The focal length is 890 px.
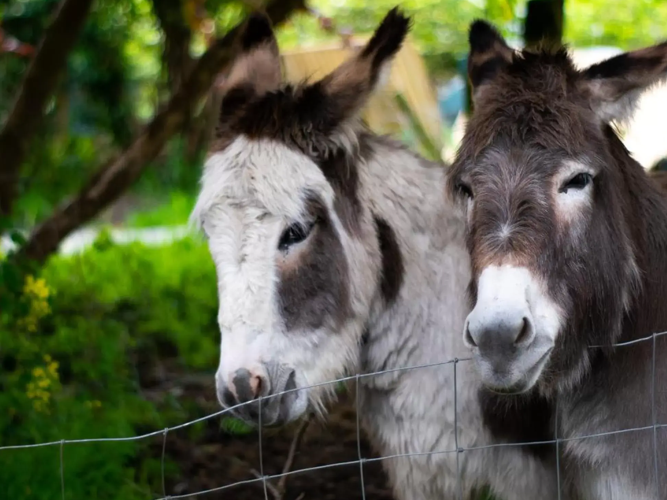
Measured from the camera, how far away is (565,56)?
7.97 ft

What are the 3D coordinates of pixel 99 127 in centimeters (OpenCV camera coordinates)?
(-389, -204, 1466)

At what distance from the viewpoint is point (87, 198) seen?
5063 mm

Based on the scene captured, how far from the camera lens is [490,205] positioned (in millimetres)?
2196

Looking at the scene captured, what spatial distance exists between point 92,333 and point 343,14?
12447 millimetres

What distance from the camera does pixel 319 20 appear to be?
7.33m

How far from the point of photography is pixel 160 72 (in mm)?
12457

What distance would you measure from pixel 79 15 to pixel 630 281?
12.1ft

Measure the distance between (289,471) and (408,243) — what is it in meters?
1.29

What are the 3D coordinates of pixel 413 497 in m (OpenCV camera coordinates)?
(0.26, 0.81, 2.90)

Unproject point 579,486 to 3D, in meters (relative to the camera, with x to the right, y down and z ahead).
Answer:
(0.69, 0.67, 2.50)

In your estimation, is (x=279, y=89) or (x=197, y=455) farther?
(x=197, y=455)

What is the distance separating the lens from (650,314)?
7.90ft

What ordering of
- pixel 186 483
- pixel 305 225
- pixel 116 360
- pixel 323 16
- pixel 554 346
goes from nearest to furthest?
pixel 554 346, pixel 305 225, pixel 186 483, pixel 116 360, pixel 323 16

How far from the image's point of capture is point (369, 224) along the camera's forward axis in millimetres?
2833

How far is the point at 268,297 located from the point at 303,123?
1.93ft

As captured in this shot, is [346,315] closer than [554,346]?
No

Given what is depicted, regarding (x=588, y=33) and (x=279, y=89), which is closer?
(x=279, y=89)

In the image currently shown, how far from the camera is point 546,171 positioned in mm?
2207

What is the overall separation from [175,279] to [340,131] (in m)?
4.81

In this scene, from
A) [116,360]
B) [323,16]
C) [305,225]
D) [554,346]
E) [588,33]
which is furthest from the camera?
[588,33]

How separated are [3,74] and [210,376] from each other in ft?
25.8

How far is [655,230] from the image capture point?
8.05 feet
